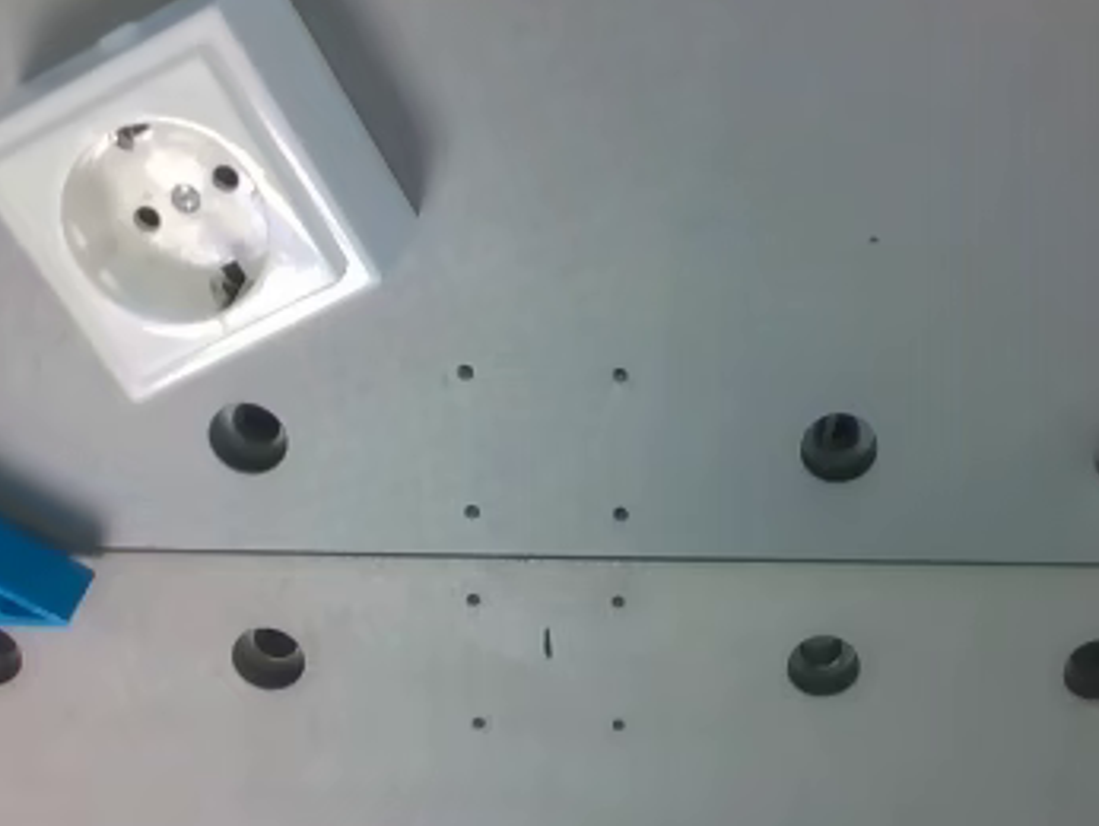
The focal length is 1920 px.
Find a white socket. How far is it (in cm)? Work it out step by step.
Location: (188, 179)
Endpoints: (47, 276), (344, 100)
Size in pixels = √((344 - 47)² + (276 - 100)²) = 345 px
Actual size ≈ 7.1 cm
Depth = focal length · actual size / size in pixels = 1920 · 7.1 / 345 = 39.5 cm
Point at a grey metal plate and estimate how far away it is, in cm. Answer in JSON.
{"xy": [903, 131], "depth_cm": 42.1}
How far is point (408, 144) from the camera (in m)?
0.421
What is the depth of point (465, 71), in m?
0.413
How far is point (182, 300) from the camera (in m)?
0.393
